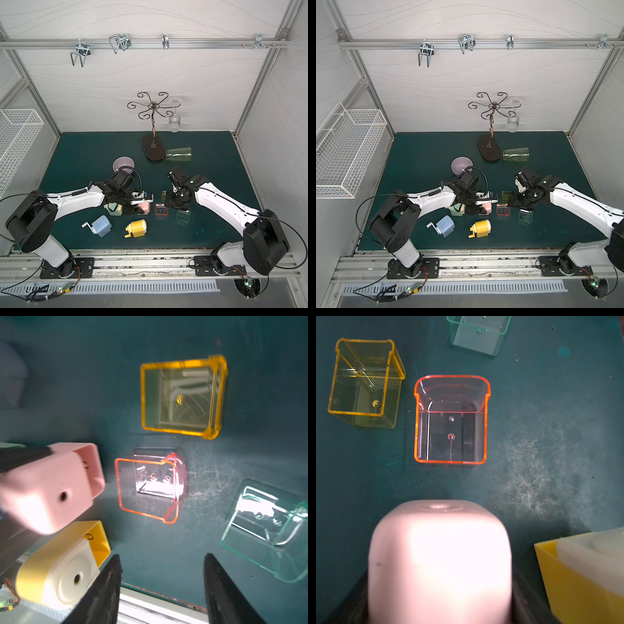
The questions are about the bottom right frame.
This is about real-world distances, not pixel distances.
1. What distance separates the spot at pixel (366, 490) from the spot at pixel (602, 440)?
20.3 centimeters
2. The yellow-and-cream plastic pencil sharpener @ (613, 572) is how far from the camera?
8.0 centimeters
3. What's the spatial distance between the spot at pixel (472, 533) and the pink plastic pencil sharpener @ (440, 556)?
1.5 centimeters
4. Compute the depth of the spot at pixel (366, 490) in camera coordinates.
13.7 centimeters
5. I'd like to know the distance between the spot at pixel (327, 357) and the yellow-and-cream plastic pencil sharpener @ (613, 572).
25.5 centimeters
